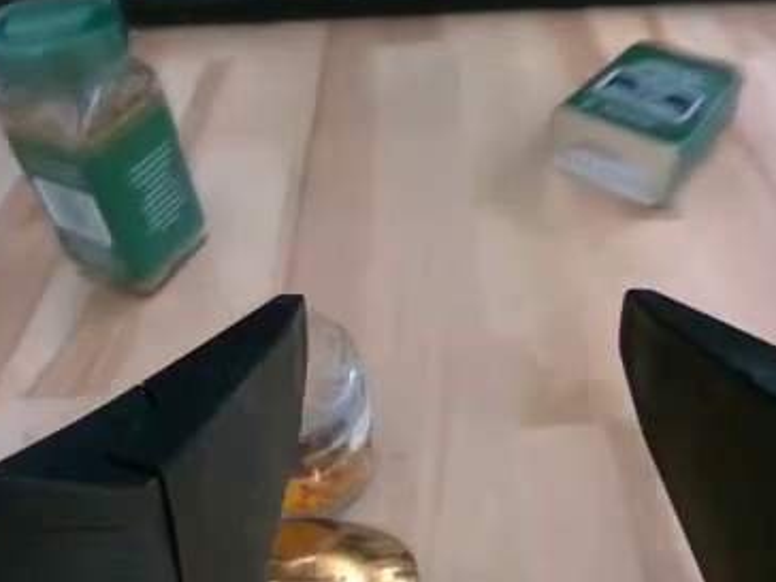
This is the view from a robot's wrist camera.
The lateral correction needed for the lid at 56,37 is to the left.
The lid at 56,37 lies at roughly 21.0 cm from the camera.
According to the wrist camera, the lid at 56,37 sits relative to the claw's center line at 3.2 cm up.
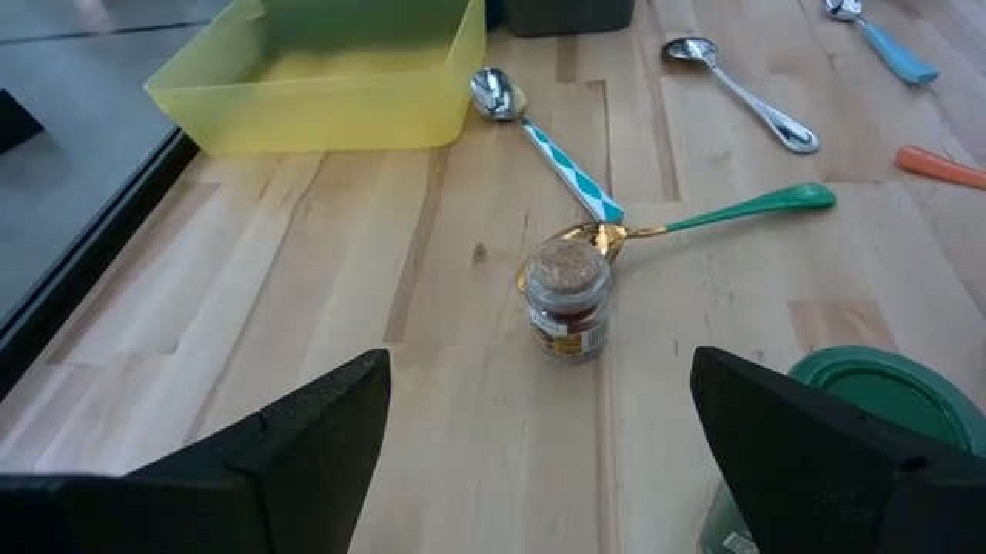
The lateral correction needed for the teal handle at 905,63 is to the right.
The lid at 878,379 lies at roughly 12.2 cm from the camera.
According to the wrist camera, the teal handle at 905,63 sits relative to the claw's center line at 8.2 cm up.
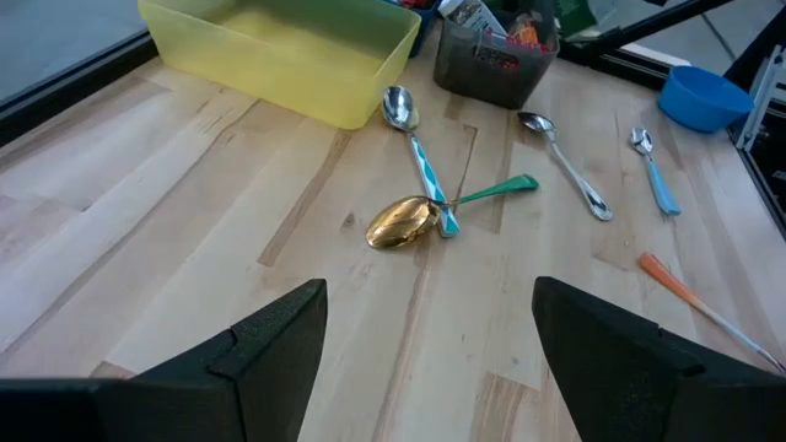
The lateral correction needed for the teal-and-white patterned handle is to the right.
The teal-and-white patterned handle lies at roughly 33.8 cm from the camera.
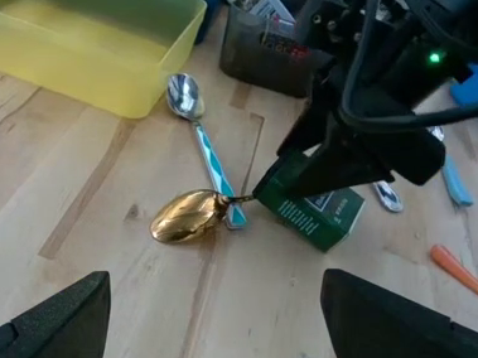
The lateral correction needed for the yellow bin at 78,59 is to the left.
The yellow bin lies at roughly 37.9 cm from the camera.
